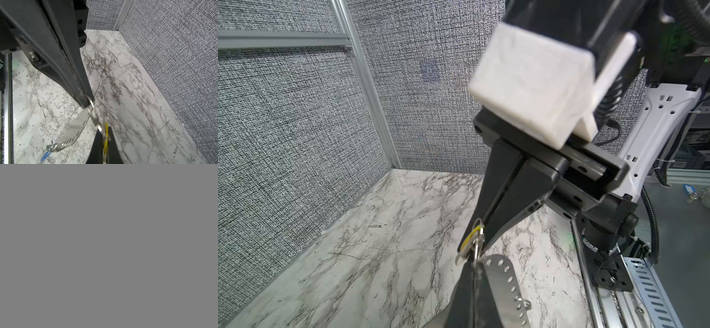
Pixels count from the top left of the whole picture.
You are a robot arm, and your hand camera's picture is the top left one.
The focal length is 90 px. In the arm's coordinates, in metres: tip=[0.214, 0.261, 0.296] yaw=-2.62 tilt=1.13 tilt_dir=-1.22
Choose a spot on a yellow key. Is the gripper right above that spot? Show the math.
Yellow key: pixel (106, 137)
Where the gripper would land: (75, 146)
Error right in the picture: about -0.005 m (as if seen from straight overhead; perspective puts the point's pixel right of the landing spot)
Error up in the picture: about -0.006 m (as if seen from straight overhead; perspective puts the point's pixel above the landing spot)
Picture right, in the arm's axes = (cos(yaw), sin(yaw)) = (cos(-2.62), sin(-2.62)) = (-0.867, -0.498)
Picture up, in the arm's axes = (-sin(yaw), cos(yaw)) = (0.498, -0.867)
Move = error right * picture right + error up * picture up = -0.005 * (-0.867, -0.498) + (-0.006) * (0.498, -0.867) = (0.001, 0.008) m
Goal = tip + move = (0.214, 0.261) + (0.001, 0.008) = (0.215, 0.269) m
Length of the move = sqrt(0.001^2 + 0.008^2) = 0.008 m
Lined up (within 0.02 m)? 0.008 < 0.02, so yes
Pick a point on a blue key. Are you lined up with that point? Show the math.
Blue key: pixel (45, 155)
Where the gripper would land: (75, 146)
Error right in the picture: about -0.083 m
Error up in the picture: about -0.022 m
Picture right, in the arm's axes = (cos(yaw), sin(yaw)) = (cos(-2.62), sin(-2.62)) = (-0.867, -0.498)
Picture up, in the arm's axes = (-sin(yaw), cos(yaw)) = (0.498, -0.867)
Move = error right * picture right + error up * picture up = -0.083 * (-0.867, -0.498) + (-0.022) * (0.498, -0.867) = (0.061, 0.060) m
Goal = tip + move = (0.214, 0.261) + (0.061, 0.060) = (0.275, 0.321) m
Length of the move = sqrt(0.061^2 + 0.060^2) = 0.086 m
Lined up (within 0.02 m)? 0.086 >= 0.02, so no
